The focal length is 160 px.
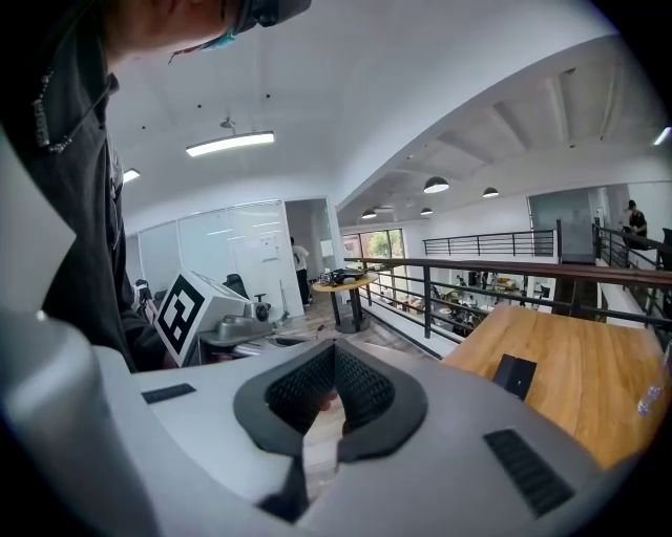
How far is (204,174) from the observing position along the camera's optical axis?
2.363 meters

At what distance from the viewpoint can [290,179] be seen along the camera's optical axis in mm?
2954

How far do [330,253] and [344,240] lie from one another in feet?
10.578

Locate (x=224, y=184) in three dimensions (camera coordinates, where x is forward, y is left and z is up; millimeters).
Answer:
(2544, 2204, 1557)

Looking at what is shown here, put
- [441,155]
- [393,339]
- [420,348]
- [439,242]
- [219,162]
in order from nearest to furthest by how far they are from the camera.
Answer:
[420,348]
[393,339]
[219,162]
[441,155]
[439,242]

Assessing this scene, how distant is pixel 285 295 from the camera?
2960mm

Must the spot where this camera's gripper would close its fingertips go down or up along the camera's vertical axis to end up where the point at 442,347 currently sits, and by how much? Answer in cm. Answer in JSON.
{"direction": "down", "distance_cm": 81.1}

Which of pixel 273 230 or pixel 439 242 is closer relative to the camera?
pixel 273 230

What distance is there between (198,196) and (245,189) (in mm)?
960

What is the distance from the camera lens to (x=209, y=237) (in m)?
2.513

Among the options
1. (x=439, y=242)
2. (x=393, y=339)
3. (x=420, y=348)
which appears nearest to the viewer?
(x=420, y=348)

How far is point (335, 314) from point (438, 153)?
4986 mm

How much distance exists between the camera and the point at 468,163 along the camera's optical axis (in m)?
3.732

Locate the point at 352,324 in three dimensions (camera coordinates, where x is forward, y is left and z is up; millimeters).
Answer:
(2379, -245, -960)

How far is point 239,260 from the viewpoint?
2702mm

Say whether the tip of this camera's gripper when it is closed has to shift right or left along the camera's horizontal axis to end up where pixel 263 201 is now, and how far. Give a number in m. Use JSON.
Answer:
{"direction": "left", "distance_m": 1.415}

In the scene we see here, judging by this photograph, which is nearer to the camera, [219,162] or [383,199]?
[219,162]

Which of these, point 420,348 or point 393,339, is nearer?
point 420,348

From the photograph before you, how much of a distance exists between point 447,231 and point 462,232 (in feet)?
2.357

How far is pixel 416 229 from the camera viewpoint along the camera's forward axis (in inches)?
285.45

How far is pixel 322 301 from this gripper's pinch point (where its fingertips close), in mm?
3713

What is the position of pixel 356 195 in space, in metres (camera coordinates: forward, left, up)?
(2.713, -0.357, 1.218)

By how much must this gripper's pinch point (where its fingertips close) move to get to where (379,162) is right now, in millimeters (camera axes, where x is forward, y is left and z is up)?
(1622, -536, 1302)

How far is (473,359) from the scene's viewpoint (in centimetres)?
44.0

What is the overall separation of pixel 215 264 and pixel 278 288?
1.293m

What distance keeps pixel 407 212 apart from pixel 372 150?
5.169 meters

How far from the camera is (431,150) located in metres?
3.406
